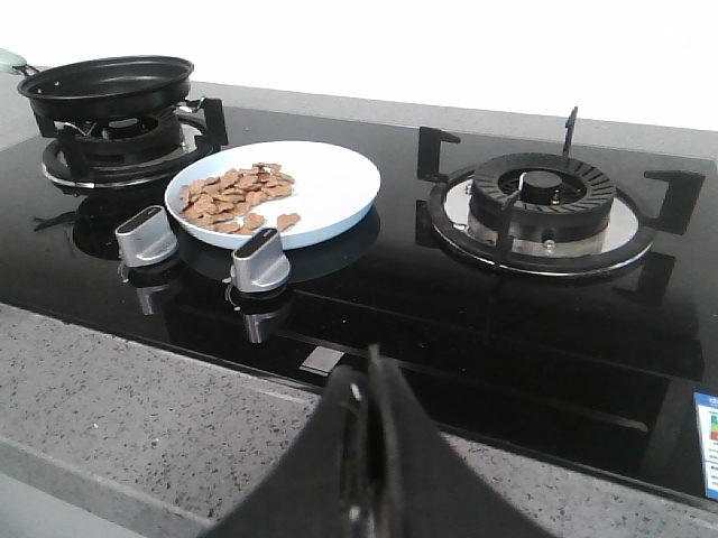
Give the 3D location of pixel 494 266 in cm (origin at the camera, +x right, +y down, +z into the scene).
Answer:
(10.1, 0.7, 40.1)

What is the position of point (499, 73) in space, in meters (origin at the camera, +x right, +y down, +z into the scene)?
(0.178, -0.225, 0.684)

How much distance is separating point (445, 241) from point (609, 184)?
0.139m

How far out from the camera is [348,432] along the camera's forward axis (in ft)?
0.284

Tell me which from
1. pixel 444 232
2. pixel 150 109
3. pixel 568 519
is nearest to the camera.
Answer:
pixel 568 519

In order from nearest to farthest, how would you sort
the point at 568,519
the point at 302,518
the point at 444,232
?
the point at 302,518 < the point at 568,519 < the point at 444,232

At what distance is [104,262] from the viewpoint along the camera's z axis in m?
0.427

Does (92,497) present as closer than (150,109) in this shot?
Yes

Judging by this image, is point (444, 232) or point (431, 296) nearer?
point (431, 296)

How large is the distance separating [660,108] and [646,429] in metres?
0.484

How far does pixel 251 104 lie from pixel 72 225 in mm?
341

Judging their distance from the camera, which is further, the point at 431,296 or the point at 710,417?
the point at 431,296

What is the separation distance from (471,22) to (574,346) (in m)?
0.468

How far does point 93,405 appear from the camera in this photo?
314mm

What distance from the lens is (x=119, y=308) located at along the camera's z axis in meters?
0.380

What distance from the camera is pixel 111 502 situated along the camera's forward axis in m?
0.272

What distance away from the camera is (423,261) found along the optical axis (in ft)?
1.361

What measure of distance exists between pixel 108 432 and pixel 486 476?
19.8cm

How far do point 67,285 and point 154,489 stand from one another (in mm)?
199

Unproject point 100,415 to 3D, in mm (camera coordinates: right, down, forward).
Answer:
(-141, 88, 307)

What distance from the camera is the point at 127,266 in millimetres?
420

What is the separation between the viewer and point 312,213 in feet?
1.543

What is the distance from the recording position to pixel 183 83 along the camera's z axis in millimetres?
540
